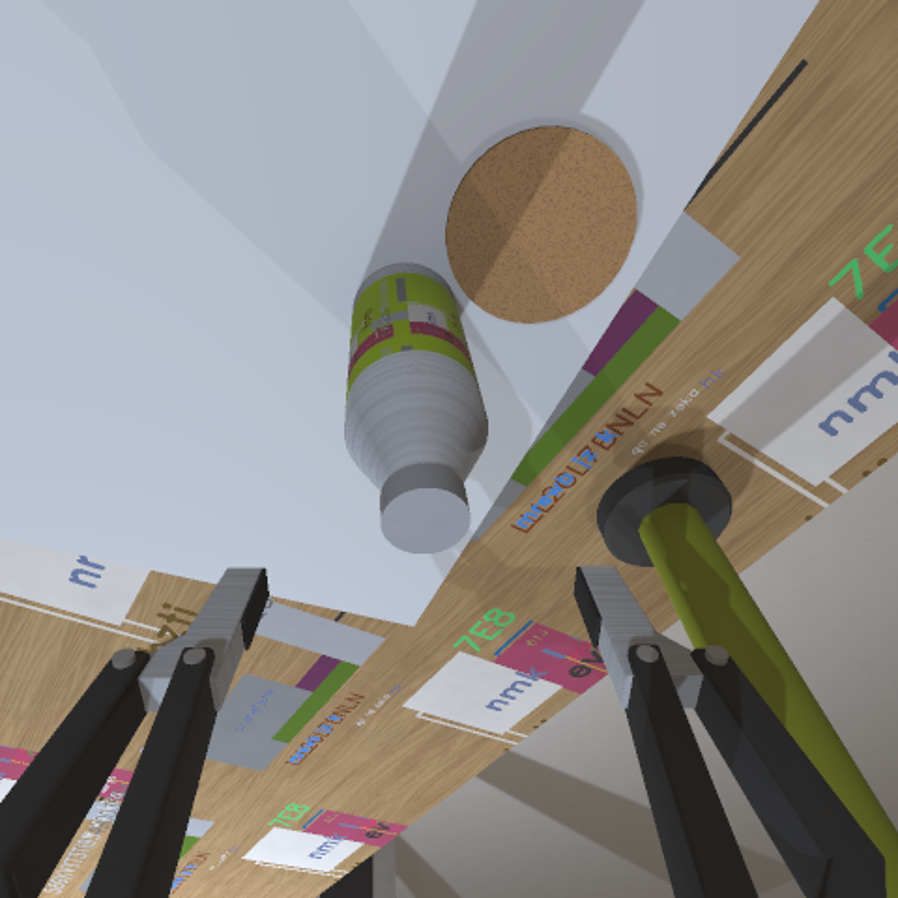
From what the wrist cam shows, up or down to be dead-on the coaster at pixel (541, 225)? Judging by the wrist camera, the tool tip reaches alignment with the coaster by moving up.
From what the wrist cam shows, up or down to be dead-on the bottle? Judging by the wrist camera, the tool tip reaches alignment with the bottle by moving up.
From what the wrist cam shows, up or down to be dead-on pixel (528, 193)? Judging by the wrist camera, the tool tip reaches alignment with pixel (528, 193) by moving up.
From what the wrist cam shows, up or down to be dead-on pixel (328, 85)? Judging by the wrist camera, the tool tip reaches alignment with pixel (328, 85) by moving up.
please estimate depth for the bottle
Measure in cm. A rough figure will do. The range from the camera to the bottle is 22 cm.
